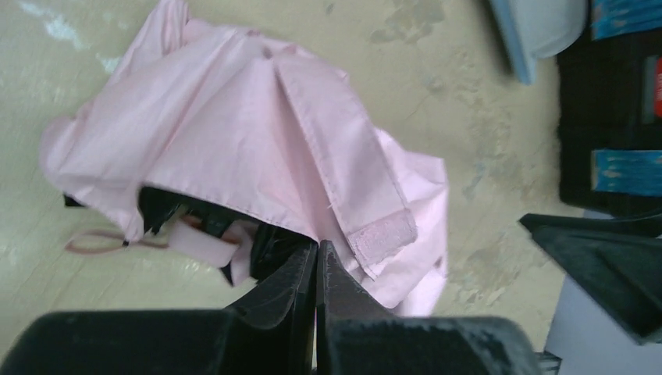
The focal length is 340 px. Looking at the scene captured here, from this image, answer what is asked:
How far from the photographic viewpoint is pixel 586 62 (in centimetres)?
48.9

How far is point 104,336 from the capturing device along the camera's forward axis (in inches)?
1.23

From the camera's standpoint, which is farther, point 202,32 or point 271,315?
point 202,32

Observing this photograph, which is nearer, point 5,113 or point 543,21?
point 5,113

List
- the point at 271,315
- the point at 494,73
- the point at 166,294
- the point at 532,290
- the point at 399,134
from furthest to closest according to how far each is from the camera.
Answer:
the point at 532,290, the point at 494,73, the point at 399,134, the point at 166,294, the point at 271,315

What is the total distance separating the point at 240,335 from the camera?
0.129 feet

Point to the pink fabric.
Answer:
(258, 133)

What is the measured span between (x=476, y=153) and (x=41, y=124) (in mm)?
466

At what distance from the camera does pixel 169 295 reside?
0.29 metres

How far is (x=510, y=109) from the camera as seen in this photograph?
1.616 feet

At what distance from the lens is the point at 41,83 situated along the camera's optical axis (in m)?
0.23

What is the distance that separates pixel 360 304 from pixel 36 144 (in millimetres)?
269

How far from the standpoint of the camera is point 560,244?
8.77 inches

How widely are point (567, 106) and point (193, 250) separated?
0.59m

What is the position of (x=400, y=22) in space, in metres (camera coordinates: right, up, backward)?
(0.072, 0.184, -0.371)

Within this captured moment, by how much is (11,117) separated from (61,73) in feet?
0.14

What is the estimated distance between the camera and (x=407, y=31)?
14.86 inches

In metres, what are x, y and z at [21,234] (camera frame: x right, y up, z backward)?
(-0.221, -0.032, -0.235)
